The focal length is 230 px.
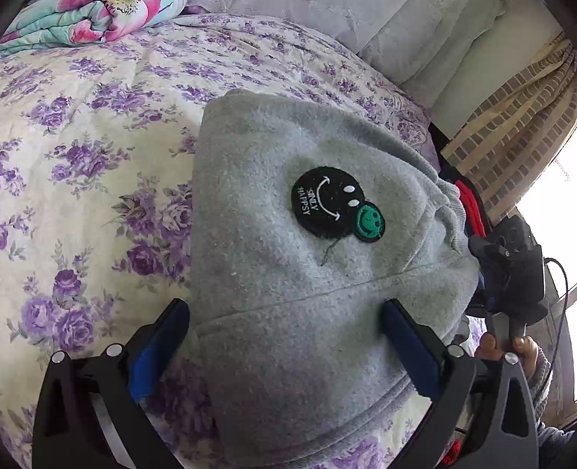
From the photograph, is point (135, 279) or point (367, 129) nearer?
point (135, 279)

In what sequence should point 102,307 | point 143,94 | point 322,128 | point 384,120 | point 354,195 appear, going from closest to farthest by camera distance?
point 102,307 < point 354,195 < point 322,128 < point 143,94 < point 384,120

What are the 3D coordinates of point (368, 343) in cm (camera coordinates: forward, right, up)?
(9.4, 3.7, -5.0)

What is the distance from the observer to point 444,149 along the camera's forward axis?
63.7 cm

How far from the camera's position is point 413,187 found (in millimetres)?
142

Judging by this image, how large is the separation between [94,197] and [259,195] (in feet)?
0.320

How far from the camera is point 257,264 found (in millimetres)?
91

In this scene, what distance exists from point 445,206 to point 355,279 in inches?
4.56

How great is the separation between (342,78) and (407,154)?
0.536 metres

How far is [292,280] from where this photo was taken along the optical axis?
9.3 centimetres

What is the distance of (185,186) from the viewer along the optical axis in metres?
0.136

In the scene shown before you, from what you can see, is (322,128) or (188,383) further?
(322,128)

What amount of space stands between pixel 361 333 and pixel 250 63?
0.564 m

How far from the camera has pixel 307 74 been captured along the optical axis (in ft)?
1.655

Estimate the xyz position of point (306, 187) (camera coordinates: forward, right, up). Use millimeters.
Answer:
(116, 9, 24)

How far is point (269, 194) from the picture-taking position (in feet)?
0.354

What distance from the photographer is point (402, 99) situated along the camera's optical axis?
636mm

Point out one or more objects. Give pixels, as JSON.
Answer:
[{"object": "folded floral blanket", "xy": [98, 15]}, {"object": "purple-flowered bedspread", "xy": [82, 147]}]
